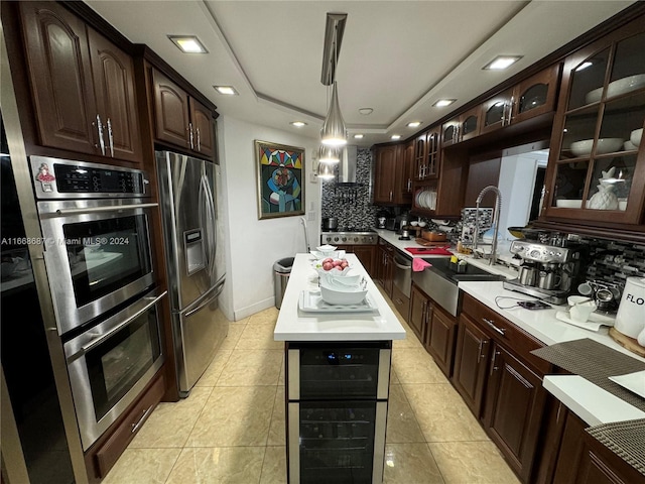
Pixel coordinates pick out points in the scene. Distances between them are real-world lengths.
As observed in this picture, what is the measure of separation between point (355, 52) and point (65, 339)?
7.41 ft

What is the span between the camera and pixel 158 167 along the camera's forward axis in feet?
5.23

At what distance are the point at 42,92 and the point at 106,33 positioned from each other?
1.79ft

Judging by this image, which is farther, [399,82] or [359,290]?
[399,82]

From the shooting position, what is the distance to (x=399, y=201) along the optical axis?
158 inches

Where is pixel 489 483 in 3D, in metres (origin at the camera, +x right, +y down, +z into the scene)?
(0.90, 1.30, 1.35)

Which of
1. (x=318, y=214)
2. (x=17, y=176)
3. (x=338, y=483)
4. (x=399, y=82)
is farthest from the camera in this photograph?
(x=318, y=214)

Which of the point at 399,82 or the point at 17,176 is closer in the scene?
the point at 17,176

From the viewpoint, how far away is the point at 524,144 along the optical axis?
2.05 metres

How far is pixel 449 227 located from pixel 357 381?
8.79ft

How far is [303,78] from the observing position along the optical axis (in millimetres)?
2064

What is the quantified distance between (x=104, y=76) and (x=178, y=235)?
926 millimetres

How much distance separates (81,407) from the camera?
1.14 m

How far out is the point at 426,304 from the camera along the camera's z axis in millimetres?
2367

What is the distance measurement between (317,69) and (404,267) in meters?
2.11

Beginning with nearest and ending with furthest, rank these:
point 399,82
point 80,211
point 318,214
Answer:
point 80,211, point 399,82, point 318,214

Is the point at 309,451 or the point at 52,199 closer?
the point at 52,199

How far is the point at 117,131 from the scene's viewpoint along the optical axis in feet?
4.41

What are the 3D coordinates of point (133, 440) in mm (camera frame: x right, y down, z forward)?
(-1195, 1253, 1577)

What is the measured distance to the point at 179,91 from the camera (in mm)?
1805

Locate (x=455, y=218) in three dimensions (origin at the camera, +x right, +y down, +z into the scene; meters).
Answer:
(1.59, -0.28, 2.99)

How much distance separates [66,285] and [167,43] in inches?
54.0

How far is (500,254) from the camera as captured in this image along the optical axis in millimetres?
2258
